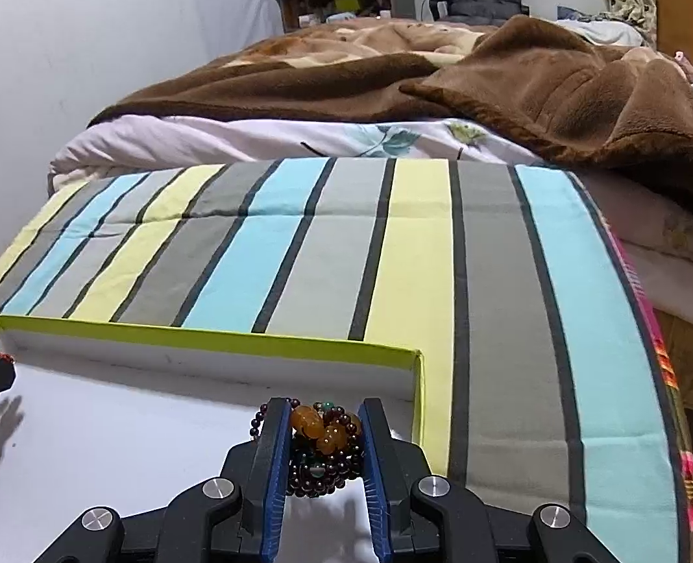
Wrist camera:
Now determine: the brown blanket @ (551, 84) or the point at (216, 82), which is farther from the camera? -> The point at (216, 82)
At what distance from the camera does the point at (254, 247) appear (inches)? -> 10.2 in
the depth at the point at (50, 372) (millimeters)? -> 192 mm
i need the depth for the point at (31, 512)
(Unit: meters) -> 0.125 m
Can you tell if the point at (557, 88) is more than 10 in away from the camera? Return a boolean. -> True
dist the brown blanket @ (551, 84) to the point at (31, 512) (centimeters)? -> 66.9 cm
